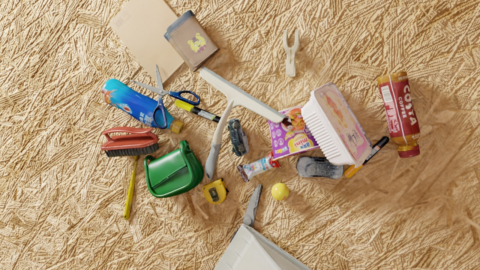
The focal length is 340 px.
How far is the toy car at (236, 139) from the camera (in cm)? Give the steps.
Edge pixels: (233, 118), (241, 156)
Real span parallel to the image plane ≈ 9.0 cm
Span in pixels = √((241 − 233)² + (156 − 118)²) = 39 px
Depth = focal length × real span ÷ span in pixels = 340 × 9.0 ÷ 39 = 78.5 cm
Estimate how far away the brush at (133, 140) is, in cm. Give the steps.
Edge pixels: (100, 148), (158, 145)
Real span parallel to the image plane ≈ 14.3 cm
Span in pixels = √((158 − 100)² + (148 − 145)²) = 58 px
Depth = focal length × real span ÷ span in pixels = 340 × 14.3 ÷ 58 = 83.8 cm
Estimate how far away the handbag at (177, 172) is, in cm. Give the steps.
Edge pixels: (147, 186), (200, 163)
Real span parallel to the image plane ≈ 14.3 cm
Span in pixels = √((200 − 147)² + (186 − 163)²) = 58 px
Depth = focal length × real span ÷ span in pixels = 340 × 14.3 ÷ 58 = 83.8 cm
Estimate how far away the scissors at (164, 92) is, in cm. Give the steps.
Edge pixels: (132, 79), (161, 128)
Real span parallel to the image plane ≈ 13.5 cm
Span in pixels = √((161 − 132)² + (128 − 79)²) = 57 px
Depth = focal length × real span ÷ span in pixels = 340 × 13.5 ÷ 57 = 80.5 cm
